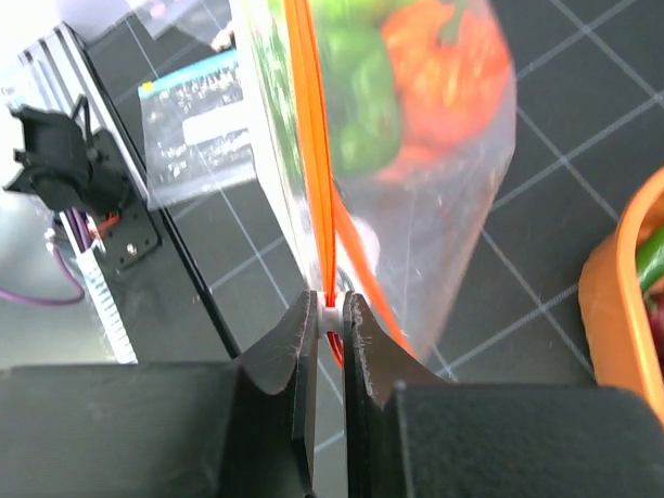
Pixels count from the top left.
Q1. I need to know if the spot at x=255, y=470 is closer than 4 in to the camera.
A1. Yes

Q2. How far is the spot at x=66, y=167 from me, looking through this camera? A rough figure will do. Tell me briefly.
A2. The spot at x=66, y=167 appears at a camera distance of 17 in.

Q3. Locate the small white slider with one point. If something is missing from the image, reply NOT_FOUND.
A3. x=332, y=316

